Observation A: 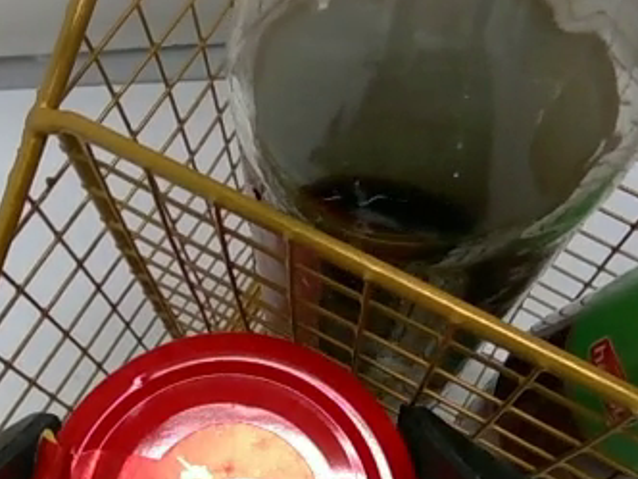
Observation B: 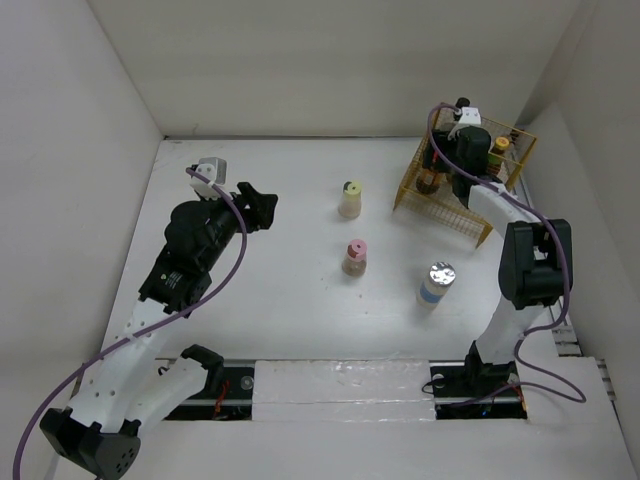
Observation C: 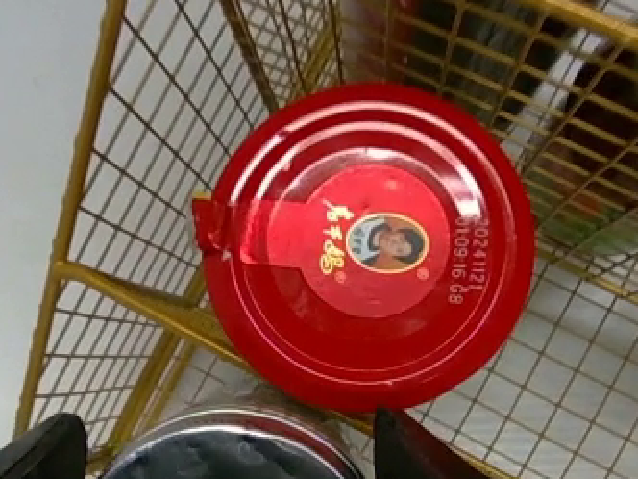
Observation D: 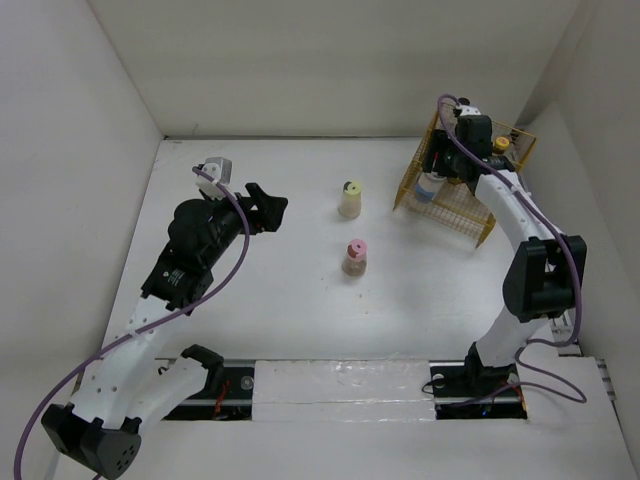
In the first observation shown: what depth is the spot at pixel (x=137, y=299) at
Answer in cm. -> 32.1cm
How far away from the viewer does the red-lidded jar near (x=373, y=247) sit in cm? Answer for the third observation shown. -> 15.1cm
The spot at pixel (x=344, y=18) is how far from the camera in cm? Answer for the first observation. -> 12.4cm
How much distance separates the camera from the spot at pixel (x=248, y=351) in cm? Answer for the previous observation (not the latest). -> 15.3cm
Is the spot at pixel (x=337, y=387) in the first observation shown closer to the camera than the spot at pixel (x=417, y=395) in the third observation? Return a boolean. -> true
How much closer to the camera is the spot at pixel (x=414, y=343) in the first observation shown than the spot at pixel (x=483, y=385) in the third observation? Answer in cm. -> 15.2cm
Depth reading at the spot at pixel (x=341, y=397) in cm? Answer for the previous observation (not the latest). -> 14.9cm
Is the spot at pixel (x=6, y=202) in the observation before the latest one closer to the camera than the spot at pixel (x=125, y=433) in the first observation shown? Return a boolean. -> false
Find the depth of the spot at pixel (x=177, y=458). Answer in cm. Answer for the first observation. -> 11.8cm
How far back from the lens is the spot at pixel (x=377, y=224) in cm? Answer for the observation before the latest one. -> 15.2cm
